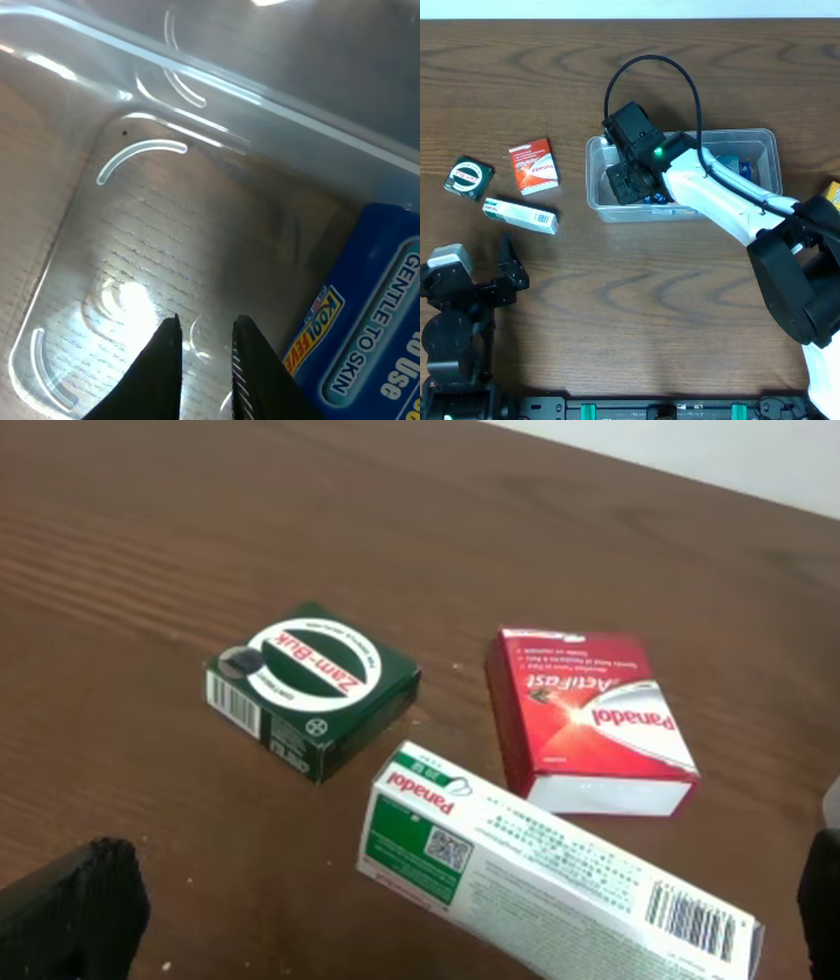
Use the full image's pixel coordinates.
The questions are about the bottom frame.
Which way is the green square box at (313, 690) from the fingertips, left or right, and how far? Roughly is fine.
6 centimeters to the left

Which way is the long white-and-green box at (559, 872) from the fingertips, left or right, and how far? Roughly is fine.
3 centimeters to the right

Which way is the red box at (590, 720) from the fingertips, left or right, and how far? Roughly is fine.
6 centimeters to the right

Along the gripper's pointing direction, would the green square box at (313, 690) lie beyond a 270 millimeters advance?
nope

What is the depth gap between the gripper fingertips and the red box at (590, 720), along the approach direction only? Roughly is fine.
around 17 centimeters

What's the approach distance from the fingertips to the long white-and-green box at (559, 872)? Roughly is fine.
around 8 centimeters

